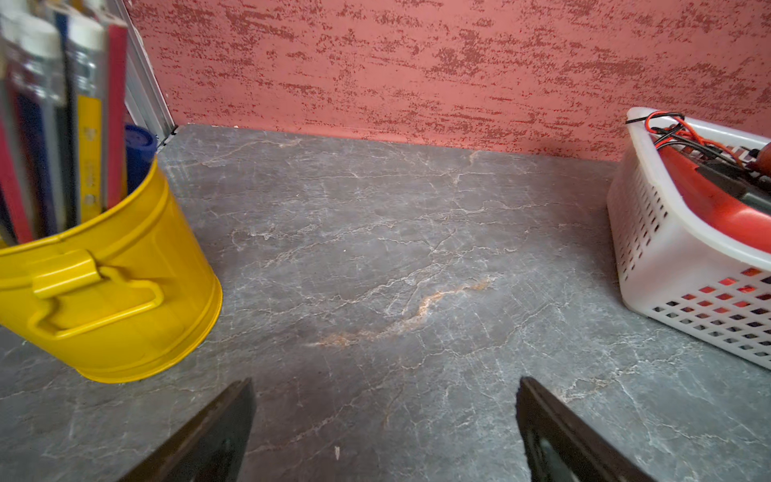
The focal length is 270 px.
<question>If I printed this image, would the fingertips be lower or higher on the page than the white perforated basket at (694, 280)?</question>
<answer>lower</answer>
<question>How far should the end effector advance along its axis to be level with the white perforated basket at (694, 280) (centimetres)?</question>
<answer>~10 cm</answer>
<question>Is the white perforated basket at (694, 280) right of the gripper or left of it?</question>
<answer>right</answer>
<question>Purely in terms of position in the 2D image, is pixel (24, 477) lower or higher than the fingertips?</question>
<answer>lower</answer>
